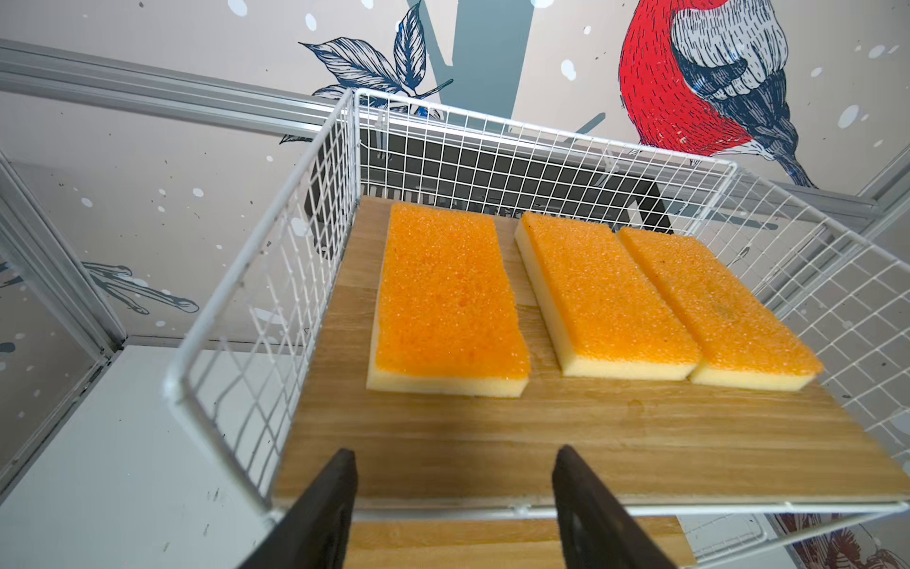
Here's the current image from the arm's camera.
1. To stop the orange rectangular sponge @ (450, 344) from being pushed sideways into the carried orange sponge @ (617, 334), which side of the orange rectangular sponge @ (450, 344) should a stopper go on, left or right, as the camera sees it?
right
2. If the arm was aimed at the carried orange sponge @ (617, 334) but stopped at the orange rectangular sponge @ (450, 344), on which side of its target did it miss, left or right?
left
